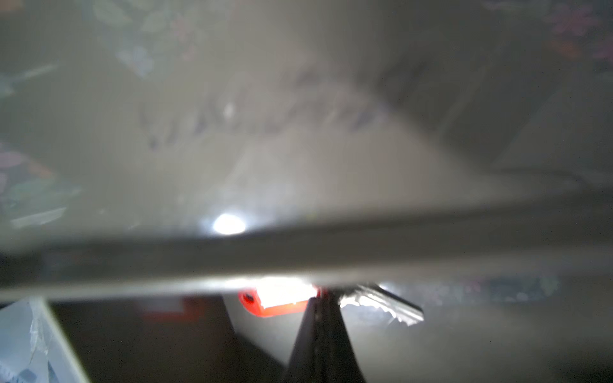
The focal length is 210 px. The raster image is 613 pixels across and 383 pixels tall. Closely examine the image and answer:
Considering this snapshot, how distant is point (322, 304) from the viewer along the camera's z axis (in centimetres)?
8.6

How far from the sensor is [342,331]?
72 mm

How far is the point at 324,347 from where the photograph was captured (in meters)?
0.068

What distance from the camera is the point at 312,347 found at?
6.6 centimetres

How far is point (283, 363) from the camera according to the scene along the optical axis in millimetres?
126

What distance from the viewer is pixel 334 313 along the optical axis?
0.266 ft

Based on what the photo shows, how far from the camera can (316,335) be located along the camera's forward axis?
7.2 centimetres

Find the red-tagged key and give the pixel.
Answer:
(277, 301)
